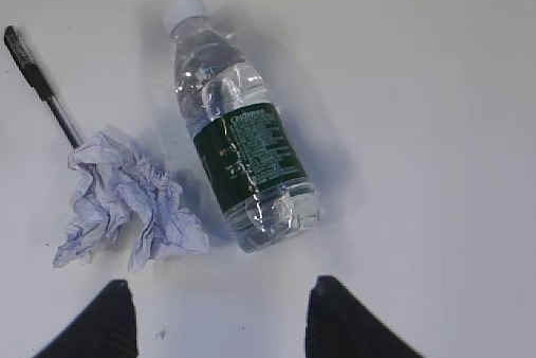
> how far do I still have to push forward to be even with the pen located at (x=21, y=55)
31.3 centimeters
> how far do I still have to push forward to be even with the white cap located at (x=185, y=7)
27.4 centimeters
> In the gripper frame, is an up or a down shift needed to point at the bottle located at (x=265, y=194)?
down
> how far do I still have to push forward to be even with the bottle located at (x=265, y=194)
17.9 centimeters
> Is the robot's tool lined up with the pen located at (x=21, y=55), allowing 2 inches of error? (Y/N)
N
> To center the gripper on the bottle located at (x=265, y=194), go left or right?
right
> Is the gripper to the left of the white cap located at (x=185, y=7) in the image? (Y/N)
N
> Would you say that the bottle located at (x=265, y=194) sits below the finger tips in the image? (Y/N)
N
